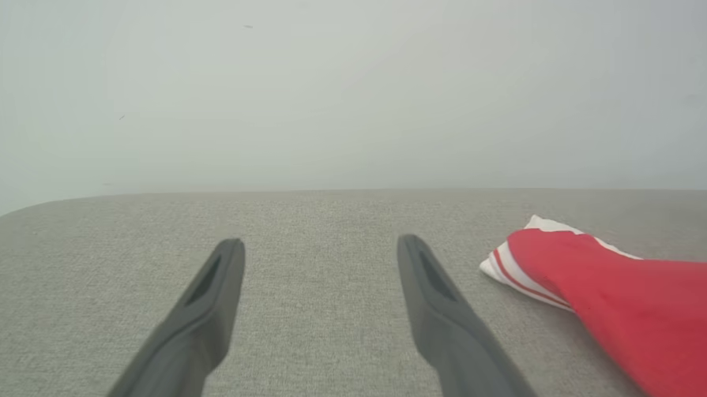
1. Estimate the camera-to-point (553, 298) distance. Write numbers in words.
ten inches
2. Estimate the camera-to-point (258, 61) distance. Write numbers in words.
twenty-one inches
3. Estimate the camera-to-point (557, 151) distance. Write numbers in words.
twenty-four inches
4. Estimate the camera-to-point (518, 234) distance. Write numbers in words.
eleven inches
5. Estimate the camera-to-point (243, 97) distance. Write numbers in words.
twenty-two inches
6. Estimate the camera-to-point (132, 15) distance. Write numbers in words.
twenty inches
